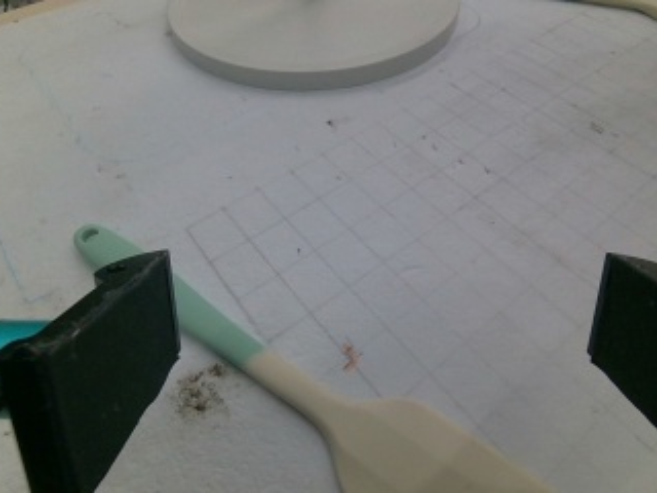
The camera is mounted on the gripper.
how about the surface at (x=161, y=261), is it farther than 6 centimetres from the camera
yes

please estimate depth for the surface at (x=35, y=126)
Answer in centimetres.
25.6 centimetres

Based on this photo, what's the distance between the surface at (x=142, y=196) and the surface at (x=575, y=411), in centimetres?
20.6 centimetres

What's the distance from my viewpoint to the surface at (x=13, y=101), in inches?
10.7 inches

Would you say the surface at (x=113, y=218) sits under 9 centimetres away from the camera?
no

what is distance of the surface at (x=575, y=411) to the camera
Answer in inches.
5.9 inches

